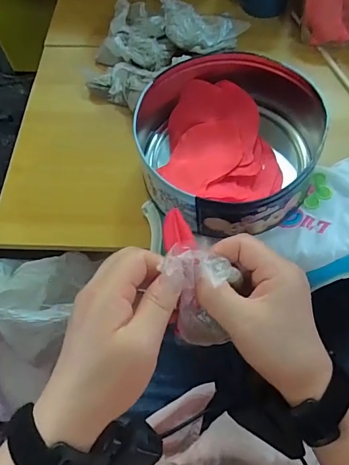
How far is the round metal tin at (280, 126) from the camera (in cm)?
43.8
